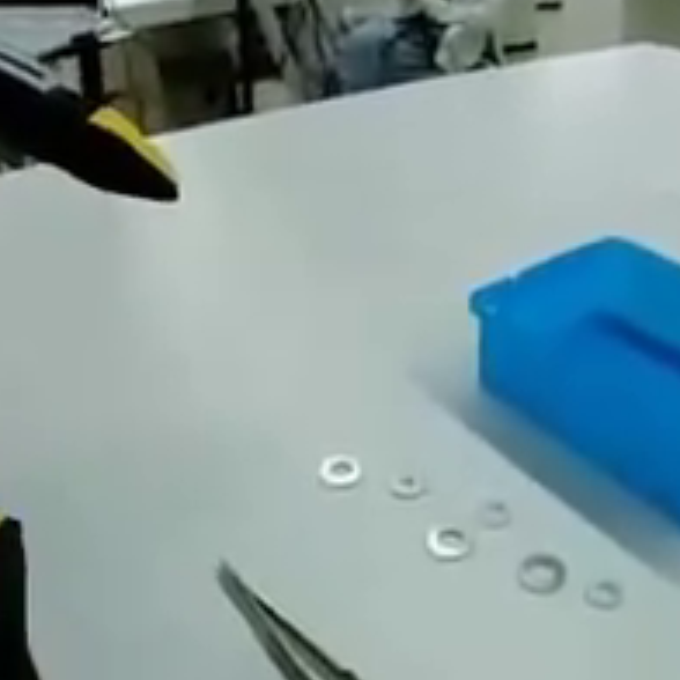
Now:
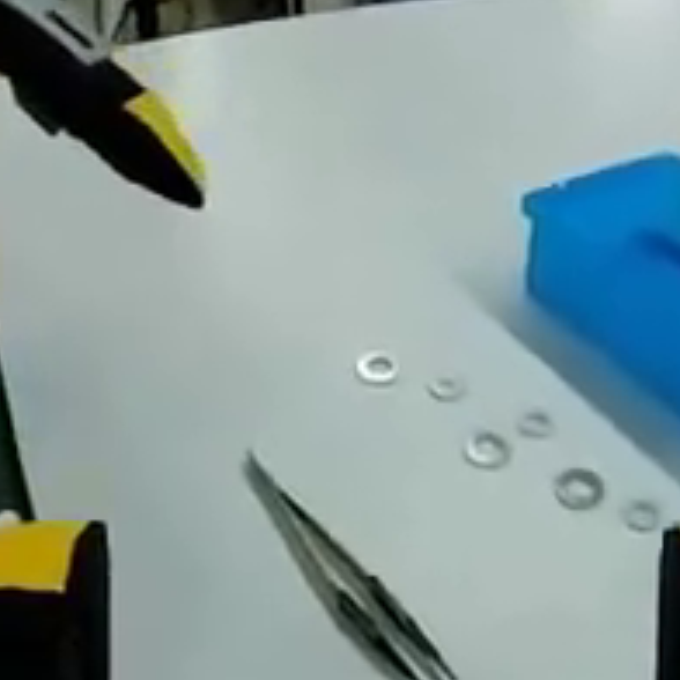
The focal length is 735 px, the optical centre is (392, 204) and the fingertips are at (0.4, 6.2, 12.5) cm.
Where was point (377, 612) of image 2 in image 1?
out of view
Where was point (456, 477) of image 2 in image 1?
[421, 570]
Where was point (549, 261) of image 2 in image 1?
[501, 355]
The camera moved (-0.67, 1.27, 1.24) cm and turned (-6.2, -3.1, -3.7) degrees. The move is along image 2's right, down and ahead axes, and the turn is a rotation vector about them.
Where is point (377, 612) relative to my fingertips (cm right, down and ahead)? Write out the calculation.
Same point in image 1: out of view, so can't triangulate
Depth by eye ≈ 21.8 cm
Right of the camera ≈ -0.5 cm
Down from the camera ≈ 13.6 cm
Offset = (right, down, depth) - fingertips = (-0.5, 13.6, 21.8) - (0.4, 6.2, 12.5) = (-0.9, 7.4, 9.3) cm
Between the fingers? no
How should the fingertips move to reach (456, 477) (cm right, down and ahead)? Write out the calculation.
Same point in image 1: (421, 570)
Lens distortion: too large to triangulate
Depth by eye ≈ 27.3 cm
Right of the camera ≈ 2.5 cm
Down from the camera ≈ 10.7 cm
Offset = (right, down, depth) - fingertips = (2.5, 10.7, 27.3) - (0.4, 6.2, 12.5) = (2.1, 4.5, 14.8) cm
Between the fingers? no
